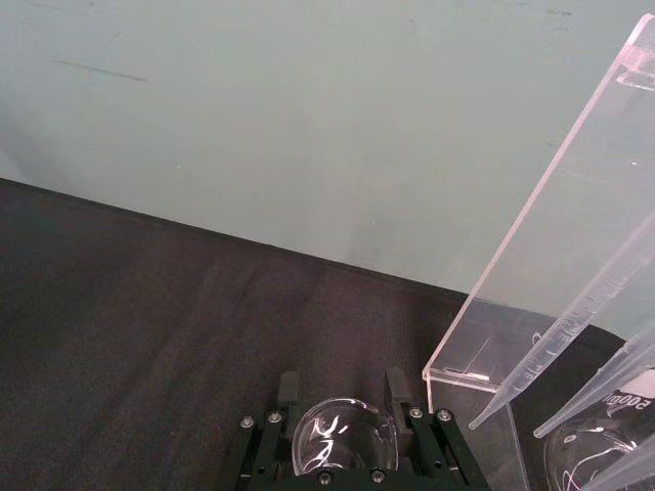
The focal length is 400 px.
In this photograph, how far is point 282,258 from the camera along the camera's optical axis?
0.897 ft

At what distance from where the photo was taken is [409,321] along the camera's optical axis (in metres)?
0.254

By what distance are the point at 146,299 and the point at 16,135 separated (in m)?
0.531

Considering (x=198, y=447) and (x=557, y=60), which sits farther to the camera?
(x=557, y=60)

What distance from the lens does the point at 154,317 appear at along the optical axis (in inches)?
8.85

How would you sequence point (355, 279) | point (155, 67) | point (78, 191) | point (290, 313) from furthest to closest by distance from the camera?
point (78, 191) > point (155, 67) > point (355, 279) > point (290, 313)

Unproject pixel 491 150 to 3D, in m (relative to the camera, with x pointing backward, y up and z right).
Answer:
(-0.477, 0.113, 0.196)

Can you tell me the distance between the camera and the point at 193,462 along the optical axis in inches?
6.95

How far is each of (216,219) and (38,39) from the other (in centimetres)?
31.3

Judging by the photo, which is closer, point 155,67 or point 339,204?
point 155,67

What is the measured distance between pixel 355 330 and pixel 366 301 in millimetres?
25

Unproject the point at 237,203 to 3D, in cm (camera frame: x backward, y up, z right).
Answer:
(-60.7, 6.5, -13.3)

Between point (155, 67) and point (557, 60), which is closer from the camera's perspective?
point (557, 60)

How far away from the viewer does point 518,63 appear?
410mm

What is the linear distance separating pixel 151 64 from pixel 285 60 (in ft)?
0.552

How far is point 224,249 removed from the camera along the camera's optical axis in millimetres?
271

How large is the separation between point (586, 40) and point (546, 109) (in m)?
0.072

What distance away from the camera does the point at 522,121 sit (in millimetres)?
446

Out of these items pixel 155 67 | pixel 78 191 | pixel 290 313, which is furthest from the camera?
pixel 78 191

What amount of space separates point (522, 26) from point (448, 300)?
297mm

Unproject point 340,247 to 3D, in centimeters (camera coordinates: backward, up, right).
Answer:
(-63.2, -0.1, 2.2)

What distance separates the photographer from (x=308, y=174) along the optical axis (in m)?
0.550

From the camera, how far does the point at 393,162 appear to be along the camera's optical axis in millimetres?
513
